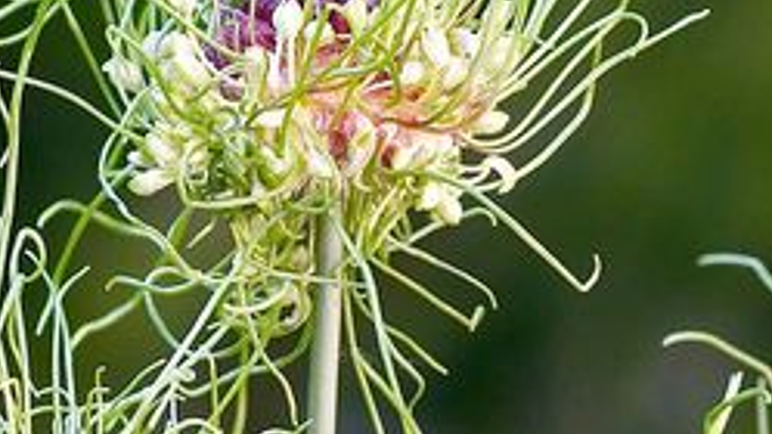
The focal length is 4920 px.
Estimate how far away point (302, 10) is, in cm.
40.0
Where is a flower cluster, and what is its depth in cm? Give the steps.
Pixel: (320, 85)
Edge pixels: (110, 66), (497, 100)
Size in pixels = sqrt((497 - 110)^2 + (100 - 66)^2) = 388 px
Real size: about 3.2 cm
Depth = focal length * real size / size in pixels = 4920 * 3.2 / 388 = 40.6 cm
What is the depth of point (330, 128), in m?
0.401
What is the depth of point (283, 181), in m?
0.398
